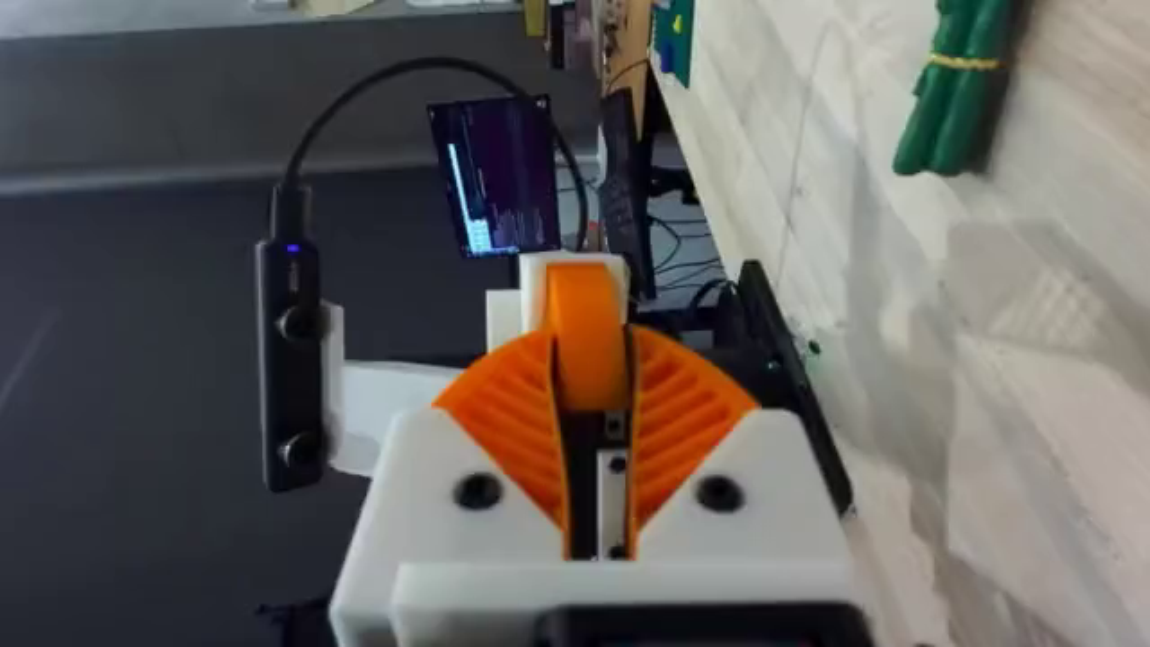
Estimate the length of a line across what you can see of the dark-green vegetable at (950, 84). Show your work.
Actual size ≈ 3.1 cm
Edge pixels: (918, 75), (999, 98)
Size in the image = √((999 - 918)² + (98 - 75)²) = 84 px
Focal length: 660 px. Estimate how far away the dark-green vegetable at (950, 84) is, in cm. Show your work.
Distance = focal length · actual size / size in the image = 660 · 3.1 / 84 = 24.4 cm
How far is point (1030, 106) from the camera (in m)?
0.224
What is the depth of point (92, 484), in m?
2.098
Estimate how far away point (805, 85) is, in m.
0.395
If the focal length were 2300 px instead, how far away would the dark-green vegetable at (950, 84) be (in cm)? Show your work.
Distance = focal length · actual size / size in the image = 2300 · 3.1 / 84 = 84.9 cm
